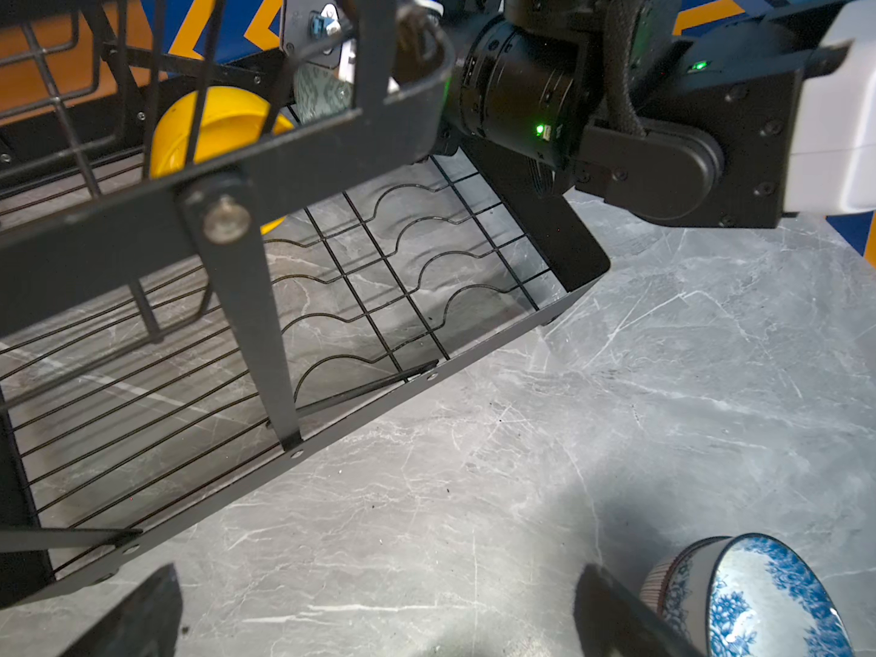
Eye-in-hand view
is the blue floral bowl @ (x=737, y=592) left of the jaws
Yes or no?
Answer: No.
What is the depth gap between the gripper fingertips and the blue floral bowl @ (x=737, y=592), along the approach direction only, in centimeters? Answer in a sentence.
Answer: For the fingertips to be even with the blue floral bowl @ (x=737, y=592), the arm must advance 11 cm.
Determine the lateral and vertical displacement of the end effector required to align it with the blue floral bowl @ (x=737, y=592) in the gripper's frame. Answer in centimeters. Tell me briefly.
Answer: The gripper should go 23 cm right and 16 cm down.
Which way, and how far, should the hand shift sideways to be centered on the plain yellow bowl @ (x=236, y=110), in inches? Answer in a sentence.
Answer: With respect to the gripper tips, the lateral displacement of the plain yellow bowl @ (x=236, y=110) is 3 in left.
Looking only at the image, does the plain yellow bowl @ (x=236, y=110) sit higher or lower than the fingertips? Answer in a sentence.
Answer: The plain yellow bowl @ (x=236, y=110) is higher in the image.
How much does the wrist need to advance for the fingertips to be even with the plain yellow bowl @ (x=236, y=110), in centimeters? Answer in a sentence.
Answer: The fingertips would come level with the plain yellow bowl @ (x=236, y=110) after a forward move of 22 cm.
